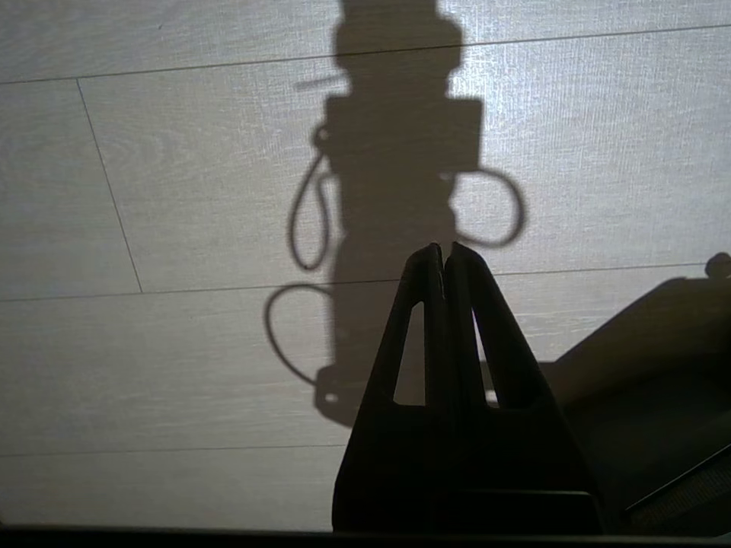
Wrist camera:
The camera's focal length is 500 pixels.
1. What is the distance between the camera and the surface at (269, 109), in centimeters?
42.1 centimeters
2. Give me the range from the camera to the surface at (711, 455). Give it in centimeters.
28.8 centimeters
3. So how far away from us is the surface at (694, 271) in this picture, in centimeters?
43.8 centimeters
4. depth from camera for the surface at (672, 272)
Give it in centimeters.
44.1 centimeters
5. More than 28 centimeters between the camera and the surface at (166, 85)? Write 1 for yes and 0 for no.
1
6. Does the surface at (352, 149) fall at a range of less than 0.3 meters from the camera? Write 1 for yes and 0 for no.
0
